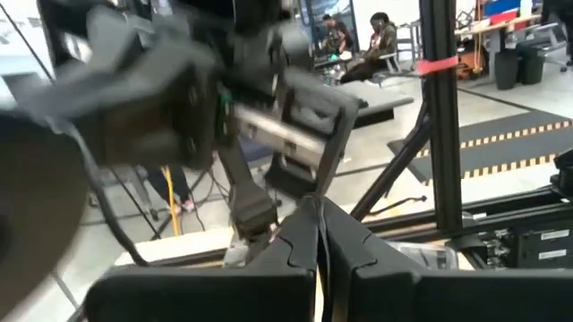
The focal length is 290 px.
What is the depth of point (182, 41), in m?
0.117
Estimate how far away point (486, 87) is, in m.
3.750
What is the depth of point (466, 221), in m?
0.525
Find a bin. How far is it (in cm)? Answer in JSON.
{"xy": [506, 66], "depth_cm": 334.7}
